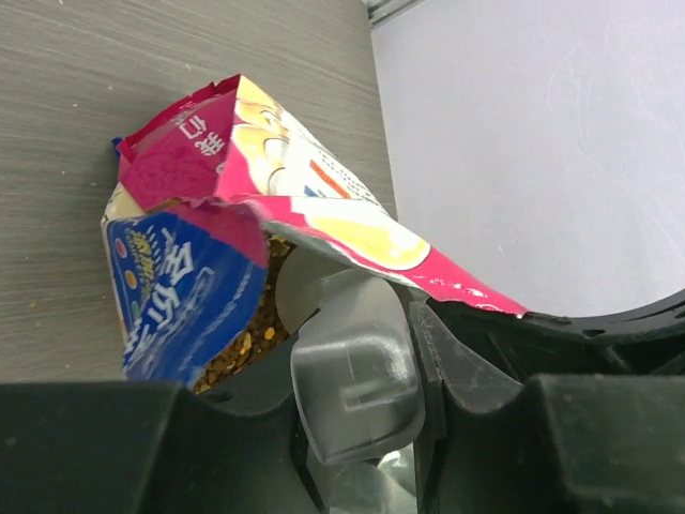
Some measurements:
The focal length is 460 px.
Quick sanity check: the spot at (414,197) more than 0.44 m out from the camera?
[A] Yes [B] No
[A]
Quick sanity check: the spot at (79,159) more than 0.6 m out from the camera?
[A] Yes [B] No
[B]
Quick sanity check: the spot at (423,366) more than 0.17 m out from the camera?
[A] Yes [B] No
[B]
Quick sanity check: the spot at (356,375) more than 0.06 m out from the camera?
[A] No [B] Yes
[B]
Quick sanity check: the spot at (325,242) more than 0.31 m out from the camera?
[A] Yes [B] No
[B]
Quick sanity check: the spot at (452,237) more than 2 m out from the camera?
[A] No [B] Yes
[A]
